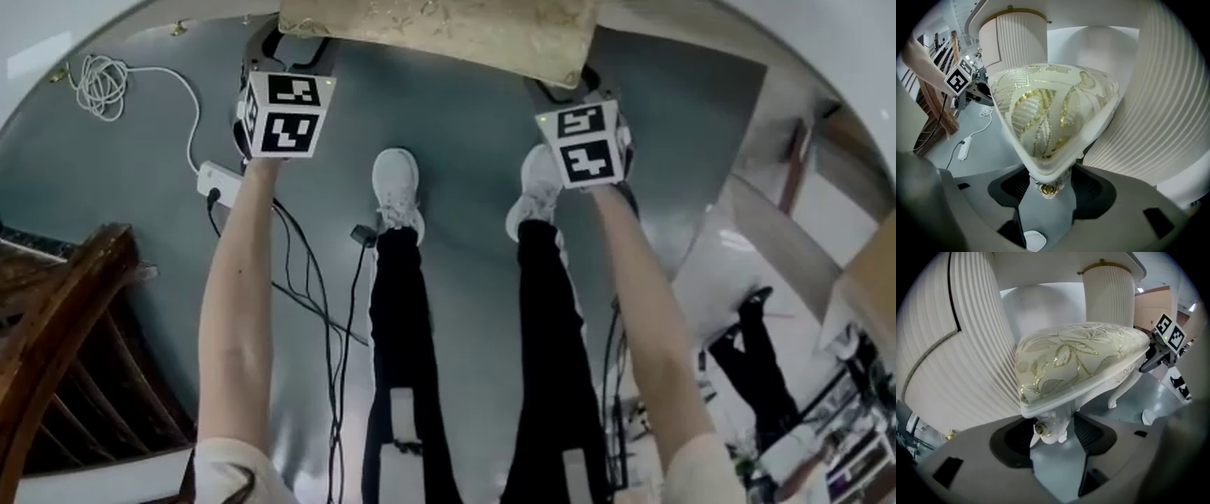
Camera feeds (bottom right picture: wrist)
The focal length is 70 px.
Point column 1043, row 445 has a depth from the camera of 12.0 inches.
